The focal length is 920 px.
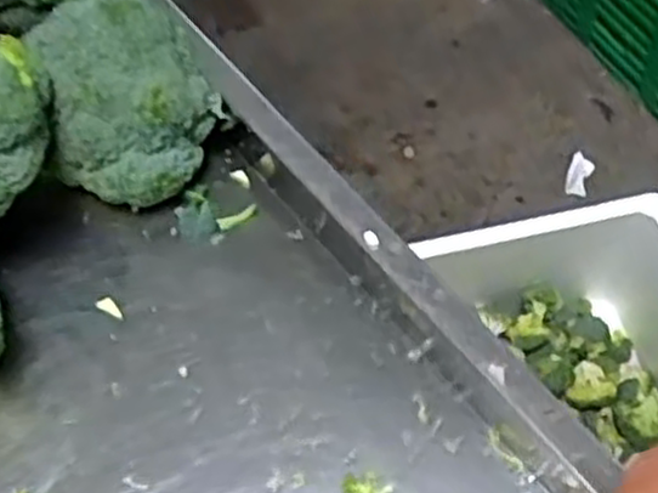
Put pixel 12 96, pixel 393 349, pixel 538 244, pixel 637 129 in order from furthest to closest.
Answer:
pixel 637 129, pixel 538 244, pixel 393 349, pixel 12 96

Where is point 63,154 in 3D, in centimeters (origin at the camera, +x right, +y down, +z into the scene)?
(-14.9, -5.1, 52.2)

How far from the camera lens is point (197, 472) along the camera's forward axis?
46.8cm

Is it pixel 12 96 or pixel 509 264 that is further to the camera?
pixel 509 264

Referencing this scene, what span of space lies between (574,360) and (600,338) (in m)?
0.061

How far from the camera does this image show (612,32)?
1.559 m

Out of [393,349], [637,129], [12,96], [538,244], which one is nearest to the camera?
[12,96]

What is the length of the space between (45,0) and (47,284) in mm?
170

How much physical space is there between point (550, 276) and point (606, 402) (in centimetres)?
18.1

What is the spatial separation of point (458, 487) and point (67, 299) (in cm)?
24.3

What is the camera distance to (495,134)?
156.3 centimetres

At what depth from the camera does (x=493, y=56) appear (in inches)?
65.12

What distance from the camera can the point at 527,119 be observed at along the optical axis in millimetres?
1573

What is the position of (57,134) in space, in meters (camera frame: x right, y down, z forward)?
(-0.150, -0.062, 0.514)

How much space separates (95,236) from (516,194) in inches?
42.07

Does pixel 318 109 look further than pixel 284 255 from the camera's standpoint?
Yes

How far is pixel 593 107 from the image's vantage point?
157.4 centimetres

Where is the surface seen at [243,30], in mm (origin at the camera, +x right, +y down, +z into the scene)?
(-155, -389, 1697)

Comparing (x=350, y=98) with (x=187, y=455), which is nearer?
(x=187, y=455)

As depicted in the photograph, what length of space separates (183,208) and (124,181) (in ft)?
0.137

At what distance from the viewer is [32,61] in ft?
1.586

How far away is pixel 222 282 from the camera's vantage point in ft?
1.746

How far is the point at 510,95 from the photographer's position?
1604mm
